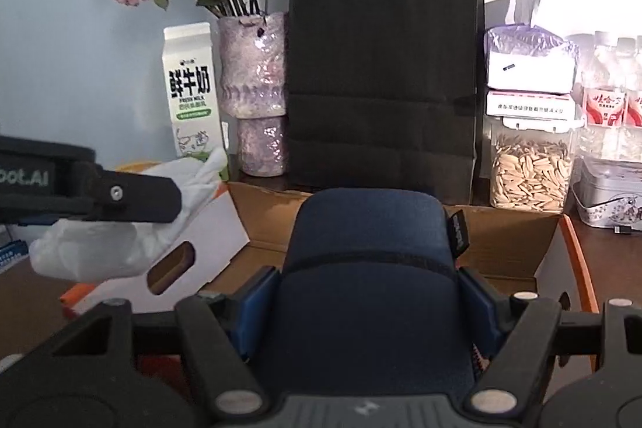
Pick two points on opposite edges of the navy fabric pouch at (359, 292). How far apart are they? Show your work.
Physical size ≈ 5.2 cm
Opposite edges: (275, 292), (459, 292)
Apparent size = 459 − 275 = 184 px
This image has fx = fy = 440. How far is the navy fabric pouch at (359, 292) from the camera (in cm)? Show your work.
Depth = focal length × physical size ÷ apparent size = 440 × 5.2 ÷ 184 = 12.4 cm
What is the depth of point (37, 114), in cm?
102.4
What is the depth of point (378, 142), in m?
0.56
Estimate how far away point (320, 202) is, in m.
0.15
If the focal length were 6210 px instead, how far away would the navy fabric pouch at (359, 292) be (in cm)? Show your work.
Depth = focal length × physical size ÷ apparent size = 6210 × 5.2 ÷ 184 = 175.5 cm
